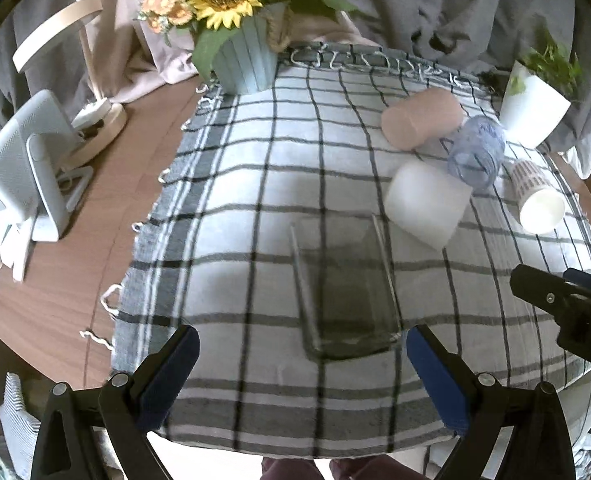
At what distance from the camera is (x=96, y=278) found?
21.2 cm

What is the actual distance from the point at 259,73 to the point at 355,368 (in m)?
0.417

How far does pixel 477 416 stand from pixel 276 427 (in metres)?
0.147

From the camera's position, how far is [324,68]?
0.423 m

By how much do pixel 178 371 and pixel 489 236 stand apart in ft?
0.969

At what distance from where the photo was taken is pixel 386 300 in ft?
0.624

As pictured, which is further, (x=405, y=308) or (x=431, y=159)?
(x=431, y=159)

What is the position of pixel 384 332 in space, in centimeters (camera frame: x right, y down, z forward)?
(6.8, 7.0, 17.7)

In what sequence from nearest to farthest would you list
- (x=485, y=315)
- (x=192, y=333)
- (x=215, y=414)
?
(x=192, y=333)
(x=215, y=414)
(x=485, y=315)

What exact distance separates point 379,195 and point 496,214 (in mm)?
156

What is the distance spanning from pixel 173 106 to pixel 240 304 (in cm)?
40.0

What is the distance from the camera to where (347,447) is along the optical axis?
13.3cm

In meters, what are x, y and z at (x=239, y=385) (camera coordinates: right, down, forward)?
(-0.042, 0.106, 0.160)

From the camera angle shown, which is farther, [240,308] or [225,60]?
[225,60]

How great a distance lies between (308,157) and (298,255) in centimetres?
12.2

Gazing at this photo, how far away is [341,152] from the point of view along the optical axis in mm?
279

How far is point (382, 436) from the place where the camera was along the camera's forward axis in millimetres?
135

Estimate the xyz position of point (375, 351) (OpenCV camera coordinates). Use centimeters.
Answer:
(6.0, 8.3, 17.0)

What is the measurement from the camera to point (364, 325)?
0.181m

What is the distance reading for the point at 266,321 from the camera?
0.609 ft

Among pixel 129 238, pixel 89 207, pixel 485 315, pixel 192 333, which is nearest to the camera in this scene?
pixel 192 333

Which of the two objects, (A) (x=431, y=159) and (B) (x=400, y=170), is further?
(A) (x=431, y=159)

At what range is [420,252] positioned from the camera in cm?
21.1
